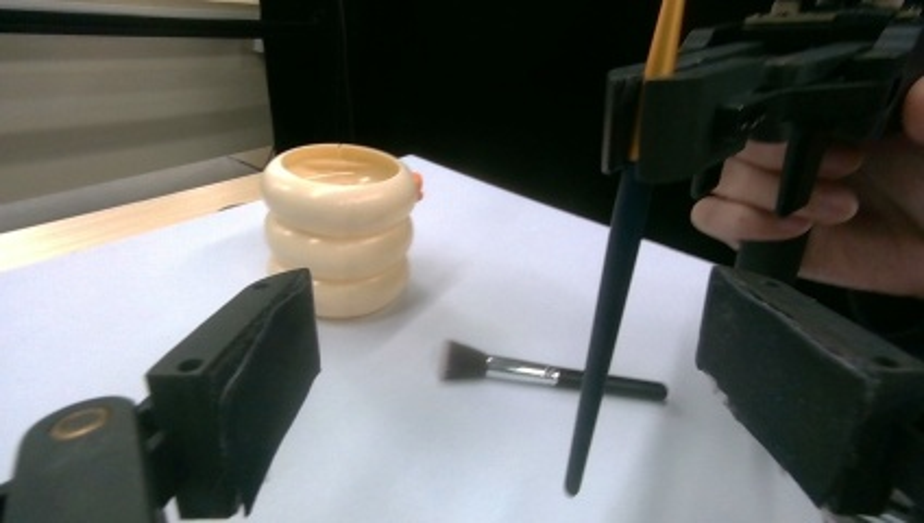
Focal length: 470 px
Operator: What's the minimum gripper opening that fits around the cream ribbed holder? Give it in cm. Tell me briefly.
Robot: Around 9.6 cm, I'd say.
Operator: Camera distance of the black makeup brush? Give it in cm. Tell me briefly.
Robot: It's roughly 29.6 cm from the lens.
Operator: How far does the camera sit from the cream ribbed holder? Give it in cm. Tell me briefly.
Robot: 28.5 cm or so.
